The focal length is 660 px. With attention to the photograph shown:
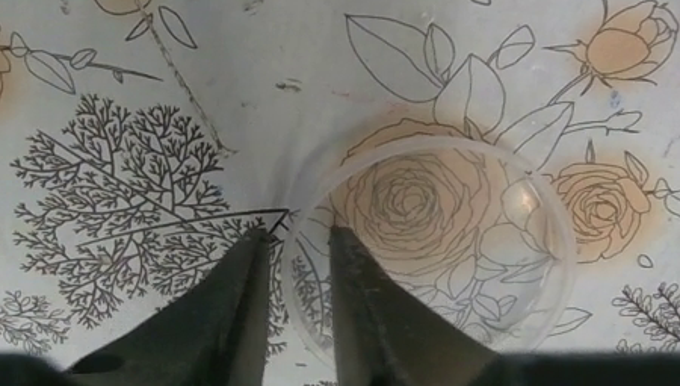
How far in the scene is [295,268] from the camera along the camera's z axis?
156 millimetres

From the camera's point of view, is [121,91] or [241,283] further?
[121,91]

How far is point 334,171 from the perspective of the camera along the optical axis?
0.147 m

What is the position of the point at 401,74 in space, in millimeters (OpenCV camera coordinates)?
(13, -25, 139)

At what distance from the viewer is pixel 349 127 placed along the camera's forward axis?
14.3 cm

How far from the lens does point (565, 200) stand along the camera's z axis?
0.154m

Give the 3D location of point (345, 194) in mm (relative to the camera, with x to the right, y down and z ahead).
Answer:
(1, 0, 149)

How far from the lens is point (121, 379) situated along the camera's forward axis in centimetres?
6.7

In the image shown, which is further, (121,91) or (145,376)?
(121,91)

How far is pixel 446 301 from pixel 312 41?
7.2cm

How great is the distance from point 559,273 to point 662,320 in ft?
0.103

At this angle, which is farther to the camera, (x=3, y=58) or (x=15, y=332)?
(x=15, y=332)

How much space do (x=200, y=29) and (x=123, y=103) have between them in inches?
0.93

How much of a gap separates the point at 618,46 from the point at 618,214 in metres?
0.040

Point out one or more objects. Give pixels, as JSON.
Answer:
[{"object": "clear round lid", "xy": [458, 224]}]

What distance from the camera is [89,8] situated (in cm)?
12.9

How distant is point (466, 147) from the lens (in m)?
0.147

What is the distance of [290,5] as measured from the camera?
131 millimetres
